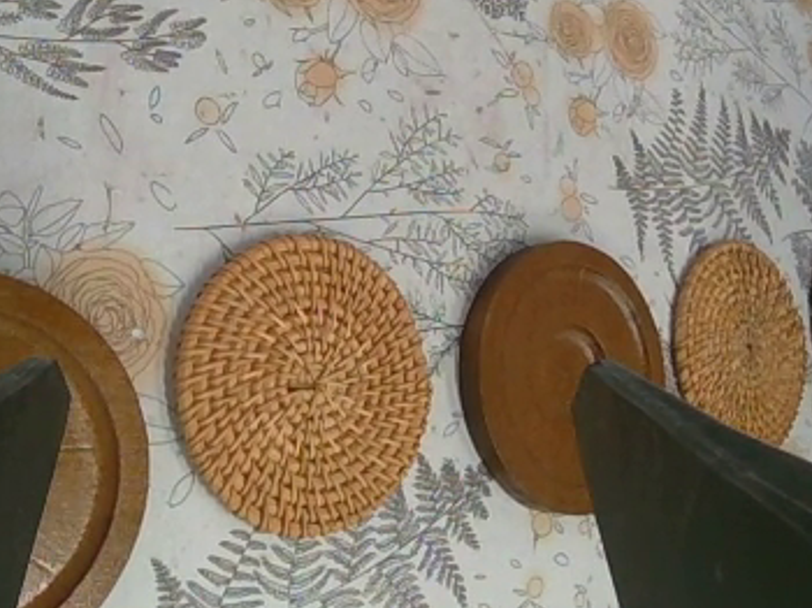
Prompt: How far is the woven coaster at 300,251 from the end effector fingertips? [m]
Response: 0.153 metres, roughly.

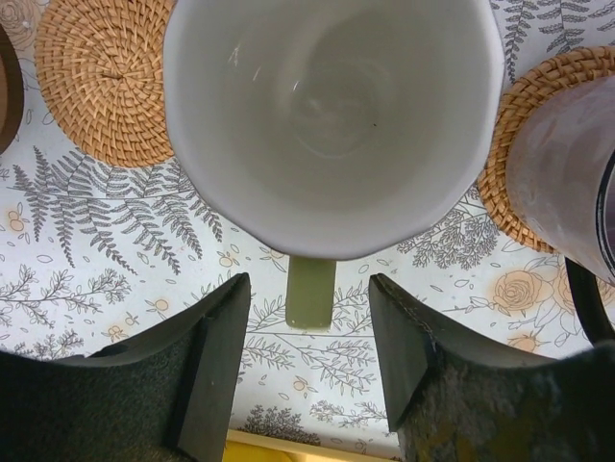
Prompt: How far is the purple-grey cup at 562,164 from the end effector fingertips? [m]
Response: 0.108 metres, roughly.

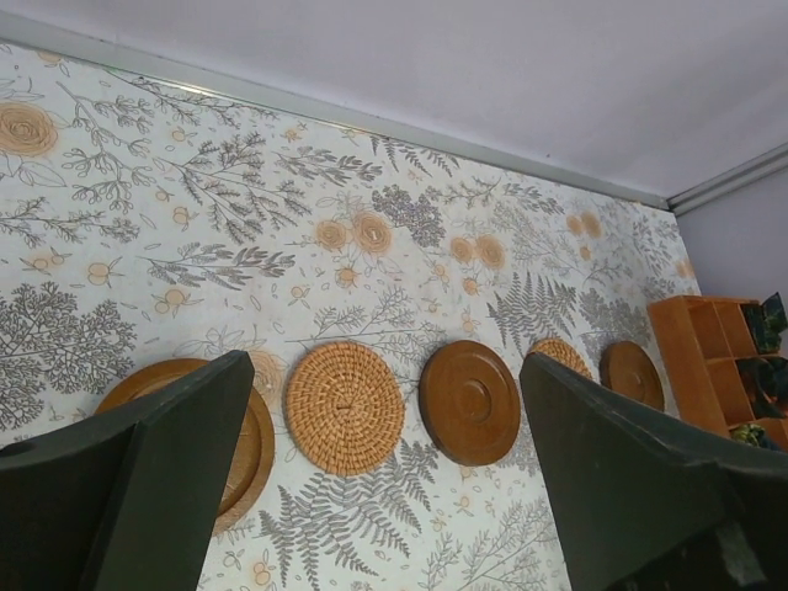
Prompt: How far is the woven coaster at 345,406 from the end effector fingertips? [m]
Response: 0.219 metres, roughly.

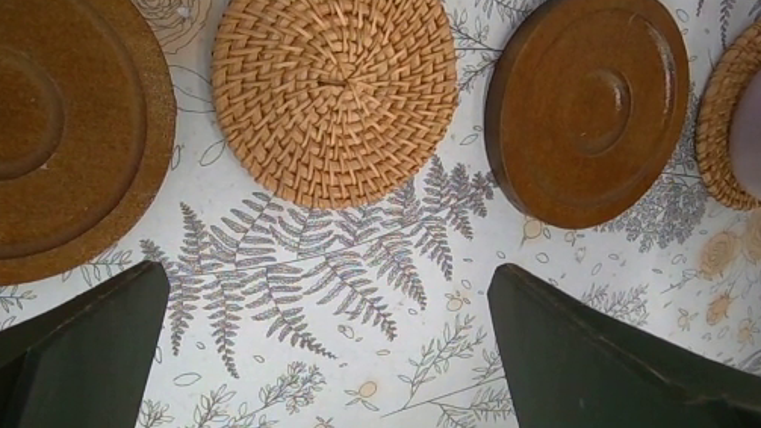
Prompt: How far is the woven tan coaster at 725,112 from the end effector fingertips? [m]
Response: 0.260 metres, roughly.

